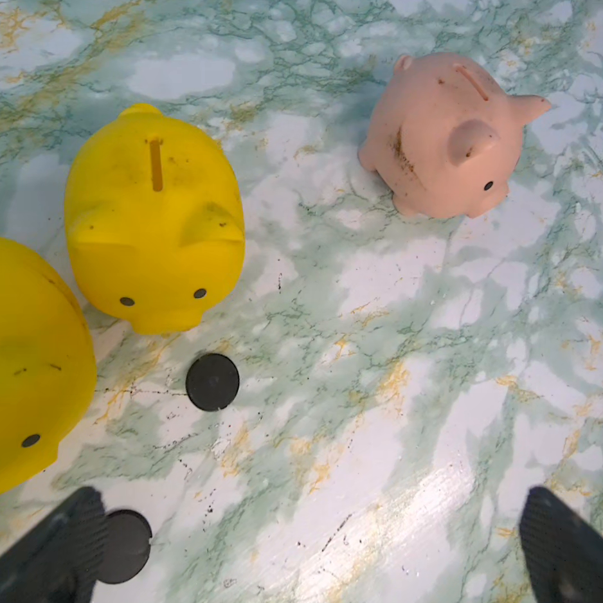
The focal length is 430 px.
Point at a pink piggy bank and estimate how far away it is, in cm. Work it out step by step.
Position in the image: (445, 134)
Endpoints: (375, 107), (512, 174)
Size in the image = √((512 − 375)² + (174 − 107)²) = 153 px
Actual size ≈ 10.6 cm
Depth = focal length × actual size ÷ size in the image = 430 × 10.6 ÷ 153 = 29.8 cm
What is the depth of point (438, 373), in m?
0.339
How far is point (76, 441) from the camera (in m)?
0.264
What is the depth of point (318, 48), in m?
0.393
